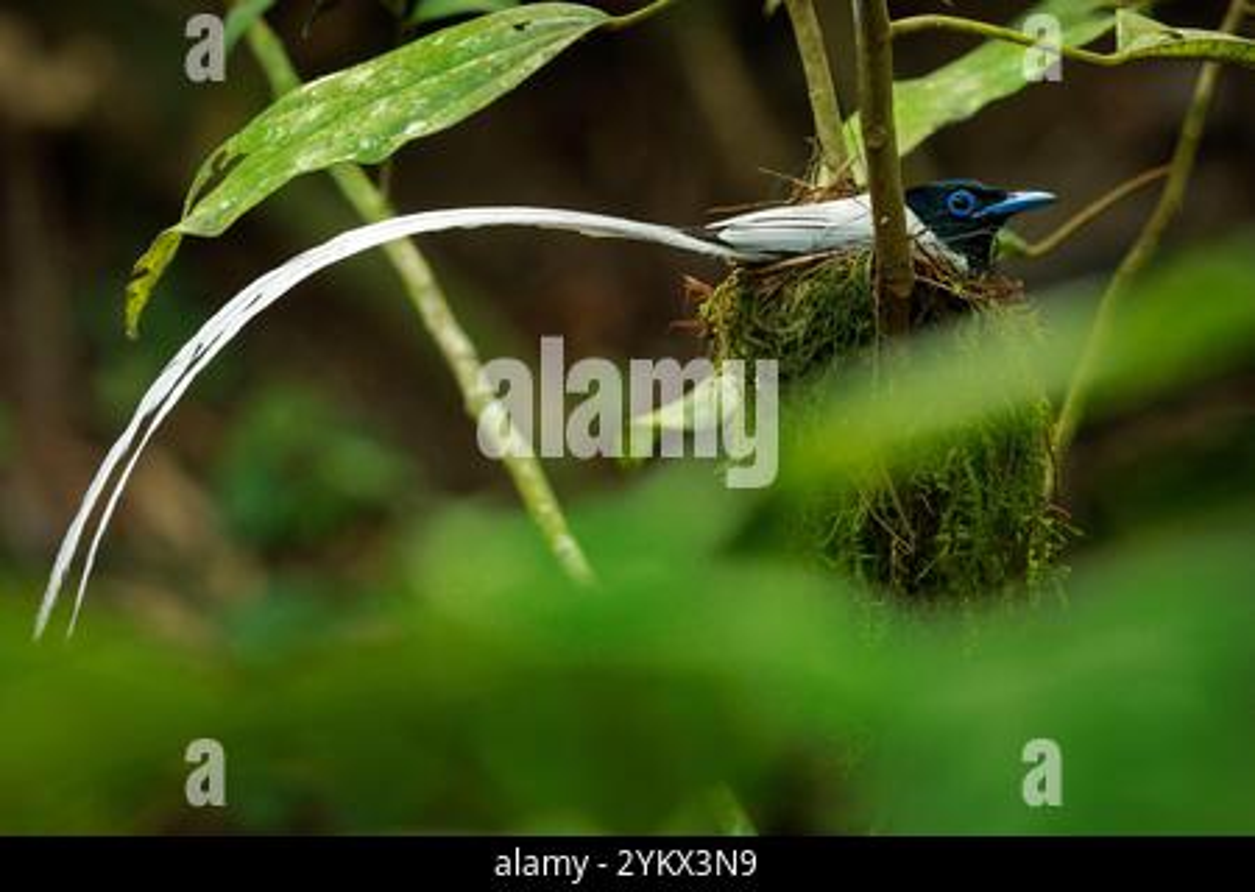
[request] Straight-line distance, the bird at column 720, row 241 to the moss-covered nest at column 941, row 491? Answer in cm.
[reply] 10.9 cm.
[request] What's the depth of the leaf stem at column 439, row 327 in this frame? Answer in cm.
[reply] 105.0 cm.
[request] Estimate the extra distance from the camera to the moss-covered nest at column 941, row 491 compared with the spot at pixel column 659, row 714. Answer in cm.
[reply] 45.2 cm.
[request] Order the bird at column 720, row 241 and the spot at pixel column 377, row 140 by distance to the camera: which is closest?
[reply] The spot at pixel column 377, row 140.
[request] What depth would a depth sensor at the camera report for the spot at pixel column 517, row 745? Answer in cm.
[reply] 45.7 cm.
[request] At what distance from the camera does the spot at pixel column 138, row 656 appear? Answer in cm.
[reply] 44.7 cm.
